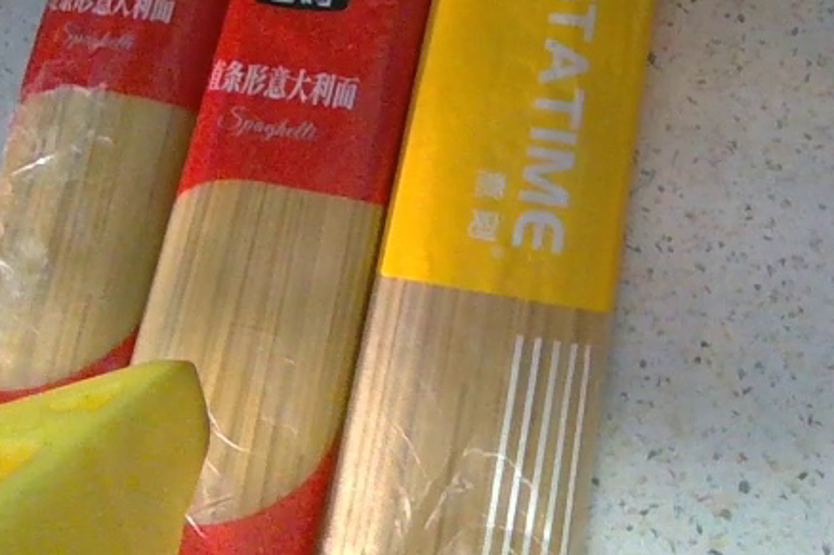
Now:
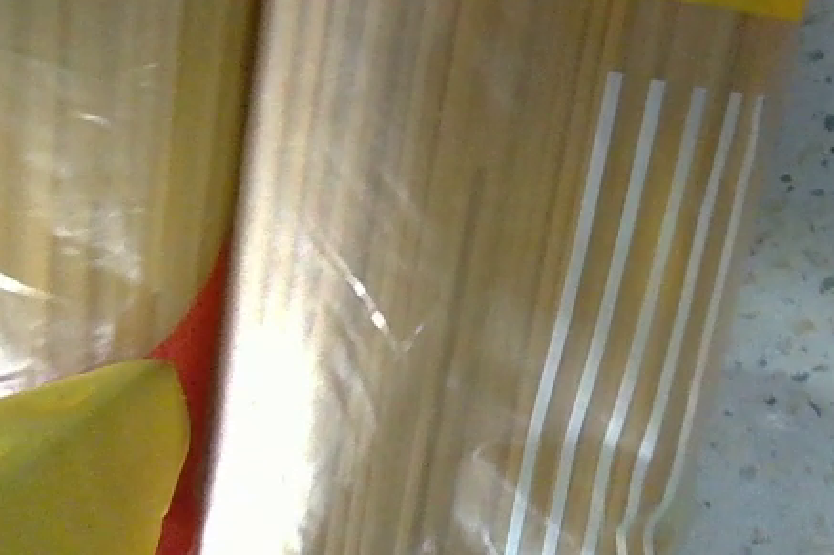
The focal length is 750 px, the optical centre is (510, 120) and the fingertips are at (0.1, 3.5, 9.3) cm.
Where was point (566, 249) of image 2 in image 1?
[502, 419]
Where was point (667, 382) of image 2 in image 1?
[554, 491]
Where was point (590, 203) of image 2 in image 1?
[511, 397]
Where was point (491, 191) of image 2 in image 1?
[470, 393]
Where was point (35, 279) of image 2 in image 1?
[245, 443]
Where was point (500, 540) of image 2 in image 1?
out of view
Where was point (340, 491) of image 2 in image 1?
out of view
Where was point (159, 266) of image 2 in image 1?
[306, 439]
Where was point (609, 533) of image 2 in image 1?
out of view
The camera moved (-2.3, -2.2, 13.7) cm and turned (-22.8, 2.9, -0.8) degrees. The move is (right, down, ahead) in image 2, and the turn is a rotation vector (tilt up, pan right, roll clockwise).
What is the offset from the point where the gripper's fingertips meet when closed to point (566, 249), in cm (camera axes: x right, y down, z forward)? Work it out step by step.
Match in image 1: (502, 419)
Lens distortion: small
With the camera's turn undone = (502, 419) rotated by (22.8, -2.9, 0.8) degrees = (464, 106)
Parallax in y = 106 - 249 = -143 px
Pixels from centre = 106 - 120 = -14 px
Depth = (focal length * move down - pixels from centre * move ahead) / parallax = (750 * (-2.2) - (-14) * 13.7) / (-143) = (-1650 - (-191.8)) / (-143) = -1458.2 / (-143) = 10.2 cm
Right of the camera = (x - centre x) * depth / focal length = (566 - 510) * 10.2 / 750 = 0.8 cm
Down from the camera = (y - centre y) * depth / focal length = (249 - 120) * 10.2 / 750 = 1.8 cm
Offset = (right, down, depth) - fingertips = (0.8, 1.8, 10.2) - (0.1, 3.5, 9.3) = (0.7, -1.7, 0.9) cm
Between the fingers? no
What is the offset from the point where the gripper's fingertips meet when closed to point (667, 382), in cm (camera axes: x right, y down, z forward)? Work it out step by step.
Match in image 1: (554, 491)
Lens distortion: small
With the camera's turn undone = (554, 491) rotated by (22.8, -2.9, 0.8) degrees = (510, 166)
Parallax in y = 166 - 382 = -216 px
Pixels from centre = 166 - 120 = 46 px
Depth = (focal length * move down - pixels from centre * move ahead) / parallax = (750 * (-2.2) - 46 * 13.7) / (-216) = (-1650 - 630.2) / (-216) = -2280.2 / (-216) = 10.6 cm
Right of the camera = (x - centre x) * depth / focal length = (667 - 510) * 10.6 / 750 = 2.2 cm
Down from the camera = (y - centre y) * depth / focal length = (382 - 120) * 10.6 / 750 = 3.7 cm
Offset = (right, down, depth) - fingertips = (2.2, 3.7, 10.6) - (0.1, 3.5, 9.3) = (2.1, 0.2, 1.3) cm
Between the fingers? maybe
